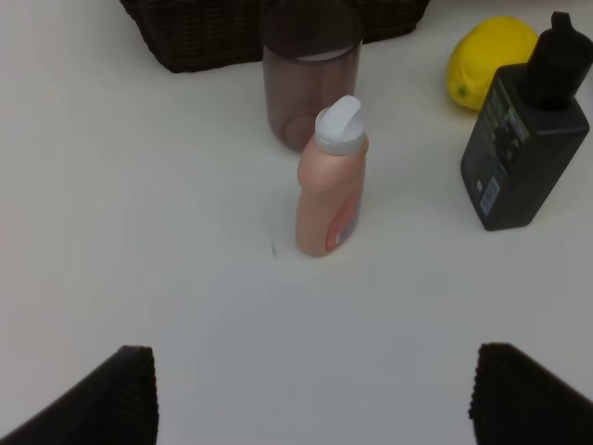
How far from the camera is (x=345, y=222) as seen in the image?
33.8 centimetres

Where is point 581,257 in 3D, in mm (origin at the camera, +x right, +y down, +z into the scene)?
(181, 24, 358)

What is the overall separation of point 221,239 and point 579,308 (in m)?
0.220

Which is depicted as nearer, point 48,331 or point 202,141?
point 48,331

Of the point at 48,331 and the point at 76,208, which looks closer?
the point at 48,331

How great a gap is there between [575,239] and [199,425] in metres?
0.258

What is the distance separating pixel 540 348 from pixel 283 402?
0.490 ft

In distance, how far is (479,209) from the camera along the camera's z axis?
36.7cm

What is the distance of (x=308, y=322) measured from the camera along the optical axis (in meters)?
0.328

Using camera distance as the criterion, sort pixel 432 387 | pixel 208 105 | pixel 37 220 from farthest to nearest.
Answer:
pixel 208 105 → pixel 37 220 → pixel 432 387

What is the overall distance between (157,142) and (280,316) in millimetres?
158

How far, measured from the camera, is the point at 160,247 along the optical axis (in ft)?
1.158

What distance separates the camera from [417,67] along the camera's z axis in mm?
451

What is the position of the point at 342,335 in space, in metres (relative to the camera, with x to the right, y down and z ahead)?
(0.028, 0.067, 0.325)

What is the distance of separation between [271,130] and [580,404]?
13.45 inches

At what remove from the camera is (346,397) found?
0.305m

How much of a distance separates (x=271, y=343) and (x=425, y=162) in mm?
170

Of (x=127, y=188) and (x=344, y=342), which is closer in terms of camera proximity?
(x=344, y=342)

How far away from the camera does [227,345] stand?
1.048ft

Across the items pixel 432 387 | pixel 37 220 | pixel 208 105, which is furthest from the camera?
pixel 208 105

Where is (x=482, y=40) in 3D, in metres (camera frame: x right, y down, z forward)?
(0.128, -0.122, 0.388)

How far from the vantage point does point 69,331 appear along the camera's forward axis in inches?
12.65

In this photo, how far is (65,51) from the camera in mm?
447
